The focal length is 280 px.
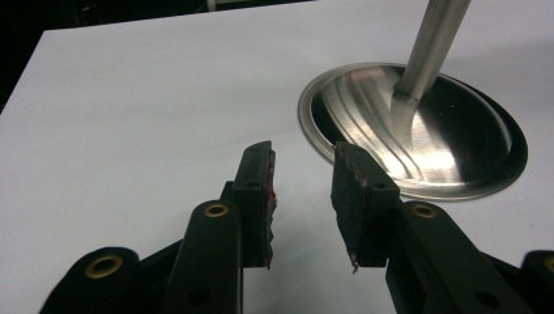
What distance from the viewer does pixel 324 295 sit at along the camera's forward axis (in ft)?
0.381

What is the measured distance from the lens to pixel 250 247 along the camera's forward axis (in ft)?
0.246

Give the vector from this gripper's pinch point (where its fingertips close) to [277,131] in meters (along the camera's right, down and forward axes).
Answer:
(-0.010, -0.019, 0.077)

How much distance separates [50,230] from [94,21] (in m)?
1.610

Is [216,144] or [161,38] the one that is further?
[161,38]

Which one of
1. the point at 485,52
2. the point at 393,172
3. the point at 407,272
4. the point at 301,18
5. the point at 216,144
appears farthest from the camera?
the point at 301,18

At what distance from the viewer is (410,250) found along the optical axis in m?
0.061

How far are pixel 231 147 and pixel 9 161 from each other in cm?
13.2

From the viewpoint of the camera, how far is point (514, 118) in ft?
0.655

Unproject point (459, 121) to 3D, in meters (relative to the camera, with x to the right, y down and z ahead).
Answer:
(0.122, -0.024, 0.188)

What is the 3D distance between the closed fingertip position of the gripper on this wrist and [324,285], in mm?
53

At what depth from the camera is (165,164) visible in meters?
0.168

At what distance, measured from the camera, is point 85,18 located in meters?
1.160

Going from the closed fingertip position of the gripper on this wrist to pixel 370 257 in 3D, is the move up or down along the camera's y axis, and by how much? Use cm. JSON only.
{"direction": "down", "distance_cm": 2.5}

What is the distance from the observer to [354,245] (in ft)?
0.260

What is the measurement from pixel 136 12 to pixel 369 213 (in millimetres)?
1879

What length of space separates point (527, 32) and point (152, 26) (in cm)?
41.1

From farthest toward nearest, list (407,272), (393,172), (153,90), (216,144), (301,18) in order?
(301,18), (153,90), (216,144), (393,172), (407,272)

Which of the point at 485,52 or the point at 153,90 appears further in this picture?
the point at 485,52

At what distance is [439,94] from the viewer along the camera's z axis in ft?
0.687

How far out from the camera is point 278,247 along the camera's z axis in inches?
5.15

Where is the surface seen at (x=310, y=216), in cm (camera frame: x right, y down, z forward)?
(1.7, 3.0, 14.2)

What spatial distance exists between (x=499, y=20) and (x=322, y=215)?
0.361 meters

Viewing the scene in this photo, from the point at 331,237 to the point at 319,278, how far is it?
21 millimetres

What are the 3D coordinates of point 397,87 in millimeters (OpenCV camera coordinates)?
(91, -53, 214)

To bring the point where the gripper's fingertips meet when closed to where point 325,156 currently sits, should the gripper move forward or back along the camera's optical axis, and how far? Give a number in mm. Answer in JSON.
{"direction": "forward", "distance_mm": 58}

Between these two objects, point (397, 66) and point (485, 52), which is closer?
point (397, 66)
